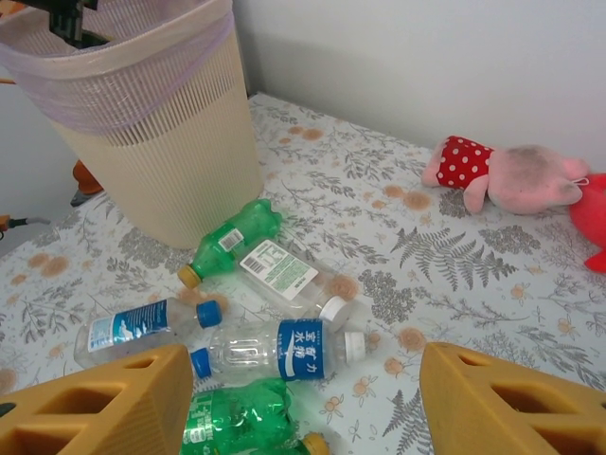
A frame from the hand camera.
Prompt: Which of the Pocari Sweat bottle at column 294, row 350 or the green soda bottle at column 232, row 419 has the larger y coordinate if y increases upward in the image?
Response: the Pocari Sweat bottle

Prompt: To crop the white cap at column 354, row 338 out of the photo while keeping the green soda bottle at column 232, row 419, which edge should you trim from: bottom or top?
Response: top

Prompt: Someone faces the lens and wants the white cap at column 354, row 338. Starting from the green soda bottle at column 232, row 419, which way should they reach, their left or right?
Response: left

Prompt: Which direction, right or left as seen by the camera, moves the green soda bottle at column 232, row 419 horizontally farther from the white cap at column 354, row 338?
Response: left

